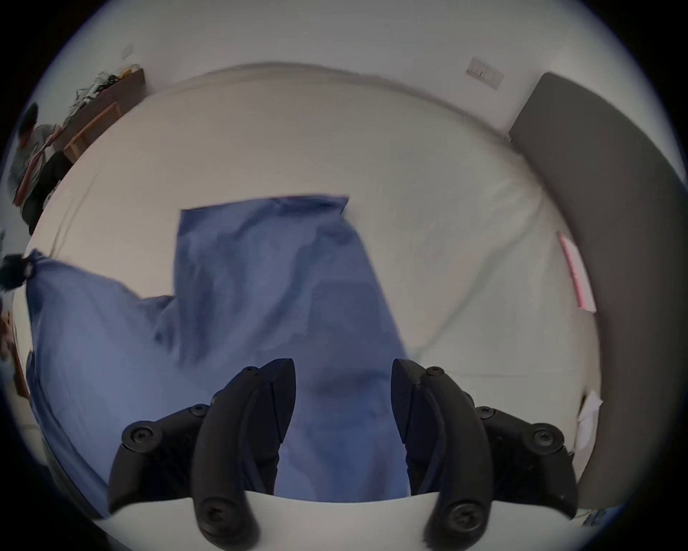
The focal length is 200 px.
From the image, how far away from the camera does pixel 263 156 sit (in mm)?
232

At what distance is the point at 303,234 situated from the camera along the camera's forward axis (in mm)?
182

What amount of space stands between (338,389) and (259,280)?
10.6cm

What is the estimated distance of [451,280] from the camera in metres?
0.189

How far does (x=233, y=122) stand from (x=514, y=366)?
567 mm

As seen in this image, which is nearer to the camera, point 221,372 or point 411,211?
point 221,372

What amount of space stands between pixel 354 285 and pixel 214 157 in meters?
0.272

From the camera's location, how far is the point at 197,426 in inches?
1.81

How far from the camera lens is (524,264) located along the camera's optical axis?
0.742 feet

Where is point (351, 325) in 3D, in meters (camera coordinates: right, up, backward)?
(0.006, -0.039, -0.156)

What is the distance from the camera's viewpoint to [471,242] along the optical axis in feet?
0.720

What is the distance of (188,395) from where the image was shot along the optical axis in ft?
0.358

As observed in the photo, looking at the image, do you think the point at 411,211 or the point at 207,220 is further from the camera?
the point at 411,211

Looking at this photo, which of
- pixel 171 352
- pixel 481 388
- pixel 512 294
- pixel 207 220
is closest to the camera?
pixel 171 352

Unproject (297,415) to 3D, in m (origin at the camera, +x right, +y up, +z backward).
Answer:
(-0.033, -0.098, -0.120)

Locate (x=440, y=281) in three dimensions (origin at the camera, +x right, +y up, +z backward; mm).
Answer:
(95, -5, -186)

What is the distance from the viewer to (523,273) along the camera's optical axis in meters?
0.218

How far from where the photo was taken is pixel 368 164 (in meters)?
0.252

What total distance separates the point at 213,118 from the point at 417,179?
428 mm

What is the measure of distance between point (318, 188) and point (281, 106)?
0.303m

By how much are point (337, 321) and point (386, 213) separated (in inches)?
5.12

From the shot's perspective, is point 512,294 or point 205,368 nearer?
point 205,368

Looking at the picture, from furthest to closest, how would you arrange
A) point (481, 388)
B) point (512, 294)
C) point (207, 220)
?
point (512, 294), point (207, 220), point (481, 388)
